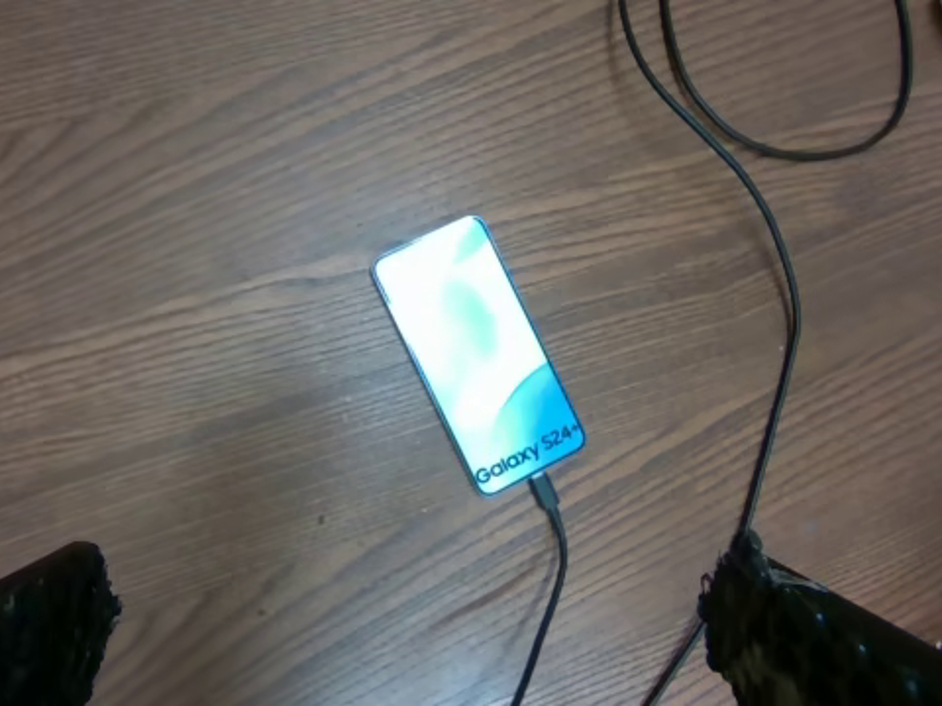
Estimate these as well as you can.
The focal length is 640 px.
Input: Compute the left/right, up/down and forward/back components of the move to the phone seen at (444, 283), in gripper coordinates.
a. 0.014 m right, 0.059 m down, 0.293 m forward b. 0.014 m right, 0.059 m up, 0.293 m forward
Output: a.
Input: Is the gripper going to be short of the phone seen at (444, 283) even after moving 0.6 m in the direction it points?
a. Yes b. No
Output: b.
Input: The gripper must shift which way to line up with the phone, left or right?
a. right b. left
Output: a.
